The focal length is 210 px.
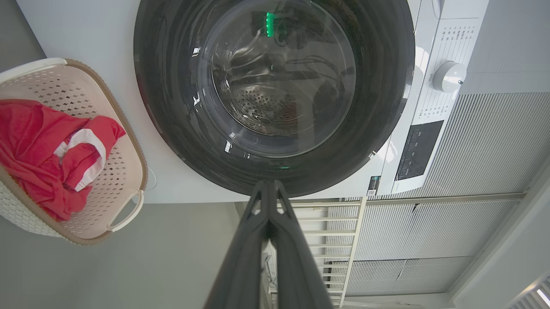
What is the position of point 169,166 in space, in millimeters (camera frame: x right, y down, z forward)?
(-262, 4, 508)

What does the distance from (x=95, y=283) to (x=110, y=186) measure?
0.274 m

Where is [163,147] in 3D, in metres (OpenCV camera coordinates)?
(-0.266, -0.041, 0.486)

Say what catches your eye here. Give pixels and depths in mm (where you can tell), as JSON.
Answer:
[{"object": "white rack", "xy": [334, 231], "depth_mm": 1884}, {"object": "door", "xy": [172, 107]}, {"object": "white dial", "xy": [449, 76], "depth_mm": 366}]

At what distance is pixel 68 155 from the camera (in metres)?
0.338

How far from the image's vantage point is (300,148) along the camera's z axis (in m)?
0.496

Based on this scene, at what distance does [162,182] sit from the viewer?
534mm

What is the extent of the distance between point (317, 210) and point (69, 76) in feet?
5.670

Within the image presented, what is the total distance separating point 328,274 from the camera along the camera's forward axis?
2.285 meters

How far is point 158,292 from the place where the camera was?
823 mm

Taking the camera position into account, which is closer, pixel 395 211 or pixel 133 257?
pixel 133 257

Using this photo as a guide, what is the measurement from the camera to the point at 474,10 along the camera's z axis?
326 millimetres

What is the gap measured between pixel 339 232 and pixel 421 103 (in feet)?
5.452

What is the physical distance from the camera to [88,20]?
37.4 cm

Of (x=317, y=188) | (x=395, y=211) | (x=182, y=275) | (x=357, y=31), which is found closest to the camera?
(x=357, y=31)

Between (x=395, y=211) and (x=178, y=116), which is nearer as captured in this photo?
(x=178, y=116)

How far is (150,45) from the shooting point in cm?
32.9

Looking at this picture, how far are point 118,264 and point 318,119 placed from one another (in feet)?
2.295
